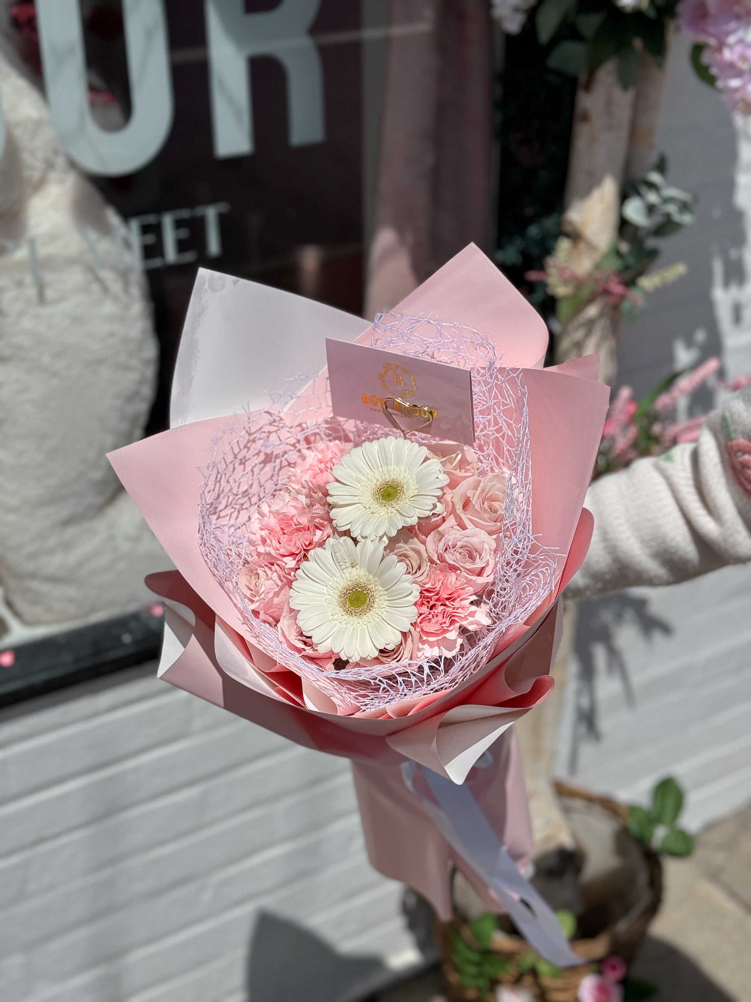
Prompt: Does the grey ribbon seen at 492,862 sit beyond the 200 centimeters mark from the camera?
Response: no

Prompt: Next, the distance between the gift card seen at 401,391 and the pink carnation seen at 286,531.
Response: 11.8 centimeters

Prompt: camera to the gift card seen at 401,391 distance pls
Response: Depth: 92.6 centimeters.

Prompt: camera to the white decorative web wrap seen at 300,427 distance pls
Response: It's 97.7 centimeters away.

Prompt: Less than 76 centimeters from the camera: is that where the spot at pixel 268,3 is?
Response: no

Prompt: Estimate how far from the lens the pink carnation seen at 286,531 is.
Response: Maybe 91.4 centimeters.

